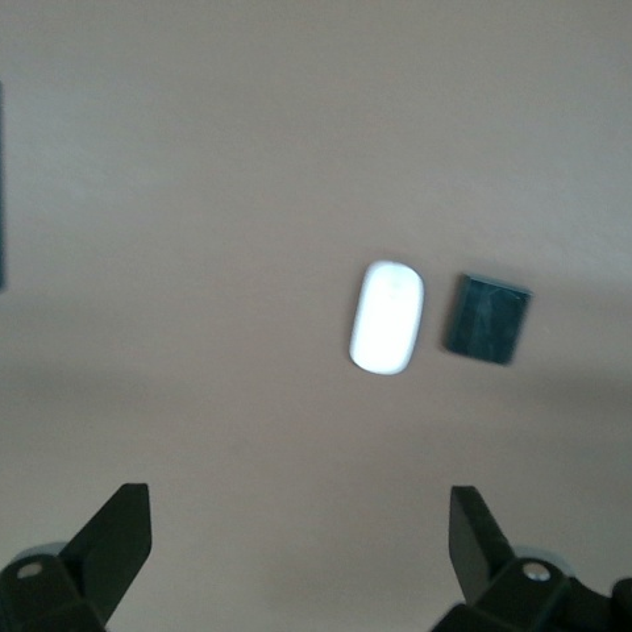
> Is the phone left or right of the gripper, and by how much? I need it in mm. Return JSON. Use signs: + is left.
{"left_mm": -170}
> how far is the mouse off the gripper centerline, left or right? I need it in mm. Return JSON. Positive means left.
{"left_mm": -64}
> How far must I push the gripper forward so the fingertips line up with the phone? I need it in mm. Return JSON.
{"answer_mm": 367}
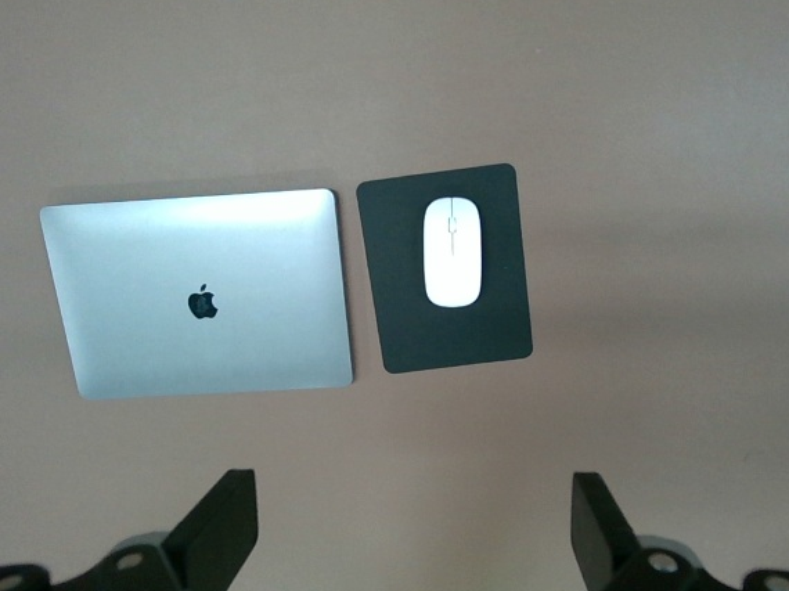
> Is the white mouse located at (453, 249) left or right of the gripper, and by how much? I need it in mm. Return JSON. Use signs: + is left.
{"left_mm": -16}
> How far must I push the gripper forward so the fingertips line up with the white mouse located at (453, 249)? I need it in mm. Return JSON.
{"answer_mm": 382}
